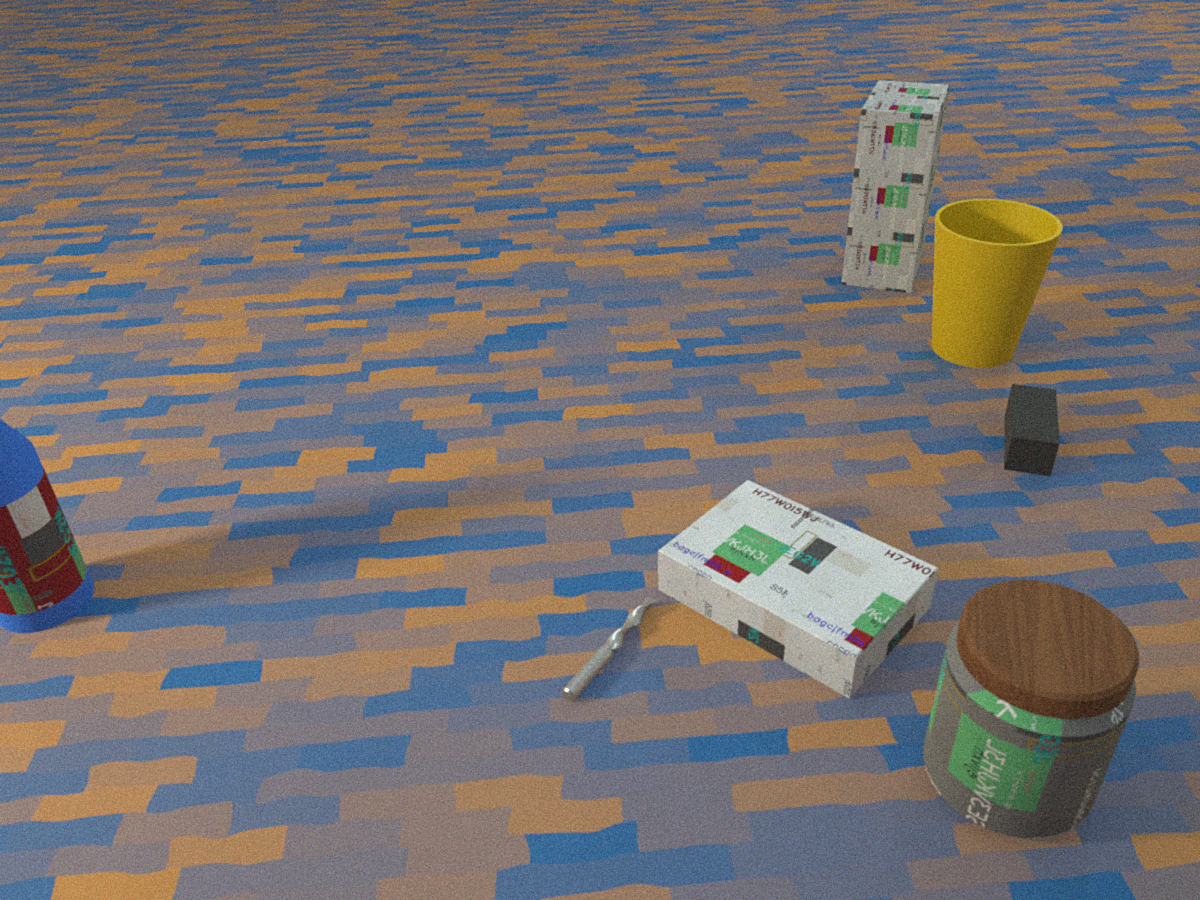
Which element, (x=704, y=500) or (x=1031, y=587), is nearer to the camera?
(x=1031, y=587)

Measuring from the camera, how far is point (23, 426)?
30.74 inches

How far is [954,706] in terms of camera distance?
0.45 m

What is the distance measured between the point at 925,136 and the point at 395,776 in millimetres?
654

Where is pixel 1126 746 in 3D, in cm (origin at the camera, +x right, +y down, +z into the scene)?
(26.2, 14.8, 50.1)

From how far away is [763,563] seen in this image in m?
0.57

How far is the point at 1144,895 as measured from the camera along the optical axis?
43.7 centimetres

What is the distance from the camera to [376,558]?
0.64 metres

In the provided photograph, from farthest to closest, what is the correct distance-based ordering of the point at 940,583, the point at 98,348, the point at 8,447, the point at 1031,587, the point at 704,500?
the point at 98,348
the point at 704,500
the point at 940,583
the point at 8,447
the point at 1031,587

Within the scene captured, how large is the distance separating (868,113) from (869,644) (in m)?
0.51

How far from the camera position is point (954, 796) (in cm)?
46.5

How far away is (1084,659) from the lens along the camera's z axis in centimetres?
42.2

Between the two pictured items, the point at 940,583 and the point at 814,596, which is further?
the point at 940,583

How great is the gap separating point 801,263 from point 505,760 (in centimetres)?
62.5

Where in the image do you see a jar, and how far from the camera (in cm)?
(1030, 707), 41.5 cm

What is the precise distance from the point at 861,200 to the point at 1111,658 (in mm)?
554

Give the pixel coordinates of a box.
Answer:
(798, 584)

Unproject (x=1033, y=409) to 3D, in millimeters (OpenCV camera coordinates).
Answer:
(303, -28, 703)

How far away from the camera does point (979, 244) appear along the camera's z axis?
73.6cm
